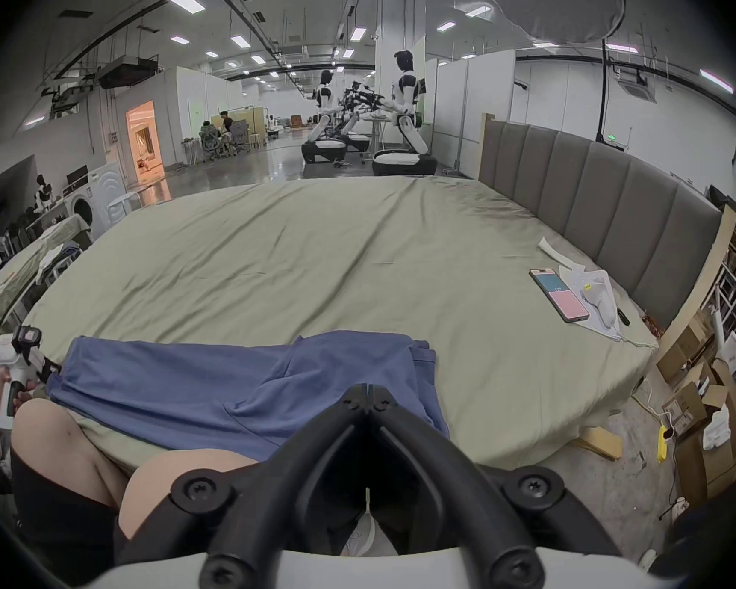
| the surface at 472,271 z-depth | 43.2 cm |
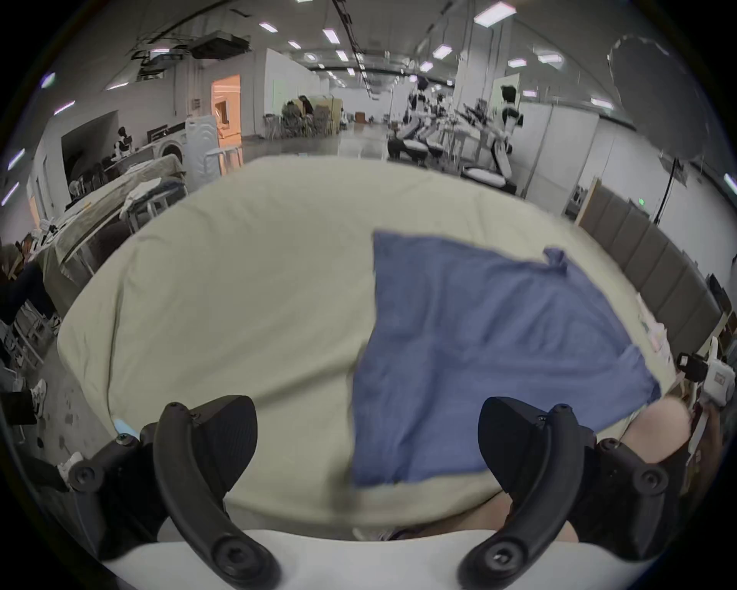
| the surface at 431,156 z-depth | 414.0 cm |
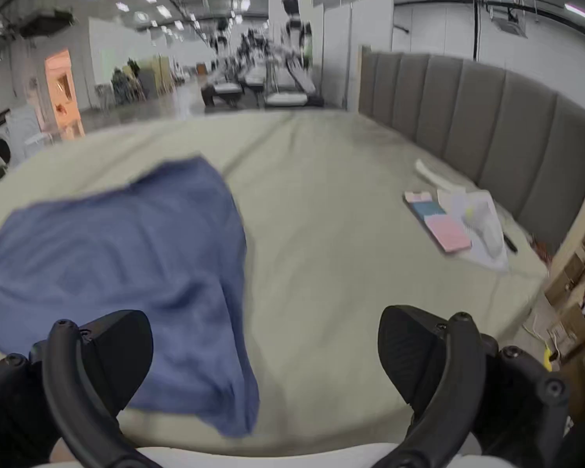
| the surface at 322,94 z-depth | 375.3 cm |
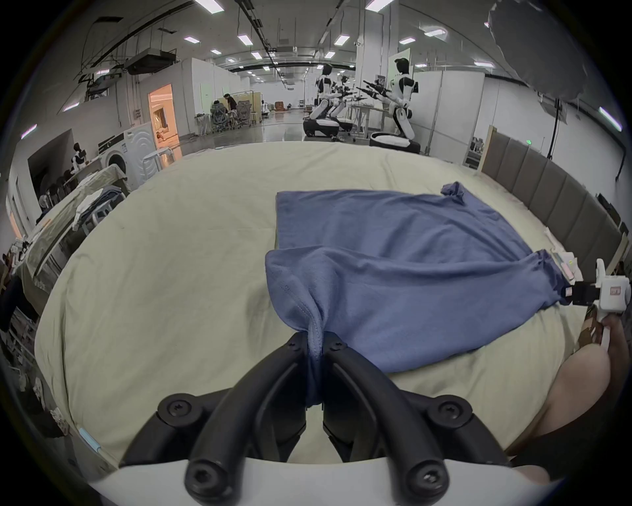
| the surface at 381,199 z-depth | 36.3 cm |
